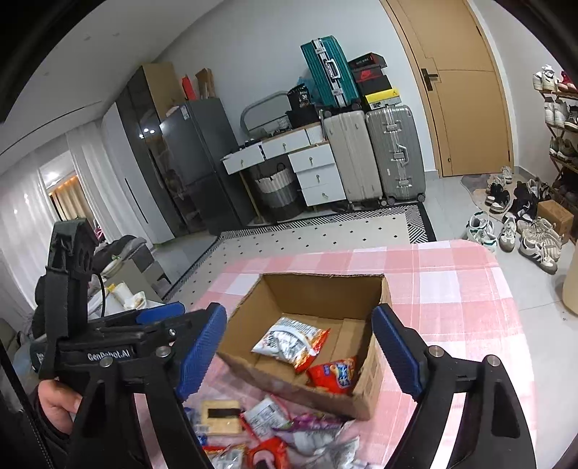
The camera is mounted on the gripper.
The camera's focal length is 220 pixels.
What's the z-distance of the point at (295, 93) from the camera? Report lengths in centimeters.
169.8 centimeters
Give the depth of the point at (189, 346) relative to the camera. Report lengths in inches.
3.1 inches
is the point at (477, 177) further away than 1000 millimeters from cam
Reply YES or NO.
YES
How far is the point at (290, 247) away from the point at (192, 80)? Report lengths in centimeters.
260.5 centimeters
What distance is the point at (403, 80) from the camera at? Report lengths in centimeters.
158.6 centimeters
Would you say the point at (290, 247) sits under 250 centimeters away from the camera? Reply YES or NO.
YES
